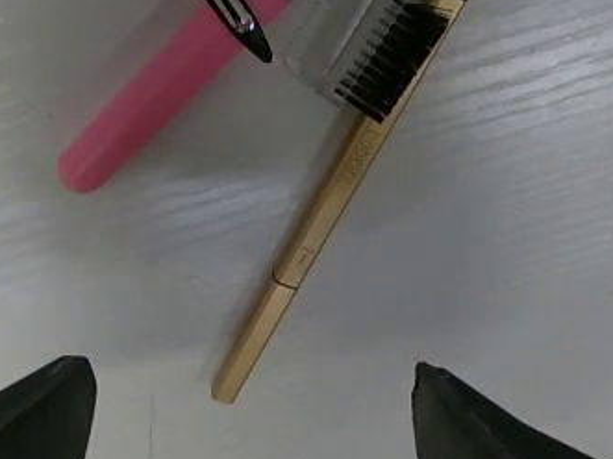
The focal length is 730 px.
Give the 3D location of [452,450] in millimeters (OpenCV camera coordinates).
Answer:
(23, 35, 114)

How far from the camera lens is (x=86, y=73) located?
145 mm

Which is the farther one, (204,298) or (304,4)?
(204,298)

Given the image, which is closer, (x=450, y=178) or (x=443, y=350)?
(x=450, y=178)

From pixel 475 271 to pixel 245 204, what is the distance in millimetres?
63

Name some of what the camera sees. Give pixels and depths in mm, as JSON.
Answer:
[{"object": "wooden stick", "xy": [367, 156], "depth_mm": 161}, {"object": "black-bristled brush", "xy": [386, 47], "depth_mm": 148}, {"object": "pink stick", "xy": [158, 106], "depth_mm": 145}]

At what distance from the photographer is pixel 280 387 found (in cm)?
19.6

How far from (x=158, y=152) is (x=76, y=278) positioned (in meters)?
0.04

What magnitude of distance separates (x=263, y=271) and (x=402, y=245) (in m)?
0.03

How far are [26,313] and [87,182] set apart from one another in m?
0.04

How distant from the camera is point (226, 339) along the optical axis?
0.605 ft

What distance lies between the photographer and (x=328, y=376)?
19.6 centimetres

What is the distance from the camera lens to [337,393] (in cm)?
20.0

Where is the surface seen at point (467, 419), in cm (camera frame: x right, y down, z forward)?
(2.4, 2.9, 10.8)

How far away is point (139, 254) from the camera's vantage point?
0.17 m

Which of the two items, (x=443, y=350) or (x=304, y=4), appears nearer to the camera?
(x=304, y=4)

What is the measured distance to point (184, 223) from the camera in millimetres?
166

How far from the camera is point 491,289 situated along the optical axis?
19.1 centimetres
